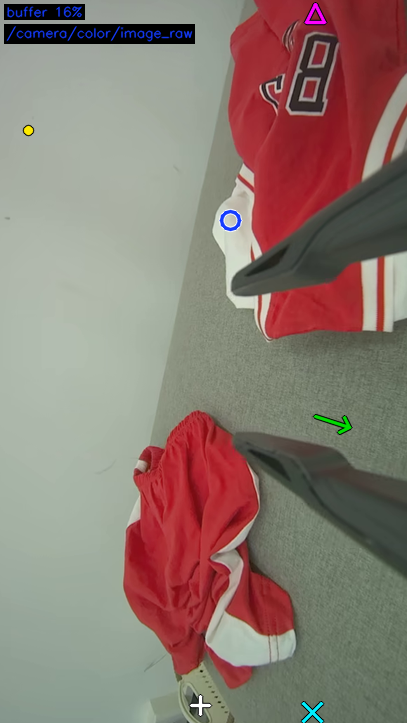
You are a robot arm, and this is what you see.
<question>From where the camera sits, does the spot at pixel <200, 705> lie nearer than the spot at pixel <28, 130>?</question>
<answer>no</answer>
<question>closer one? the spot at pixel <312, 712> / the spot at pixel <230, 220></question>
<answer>I'd say the spot at pixel <312, 712>.</answer>
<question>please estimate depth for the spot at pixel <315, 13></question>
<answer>I'd say 21.2 cm.</answer>
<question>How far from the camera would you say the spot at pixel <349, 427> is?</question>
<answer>19.8 cm, roughly.</answer>
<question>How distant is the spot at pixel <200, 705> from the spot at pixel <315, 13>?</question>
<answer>About 100.1 cm.</answer>
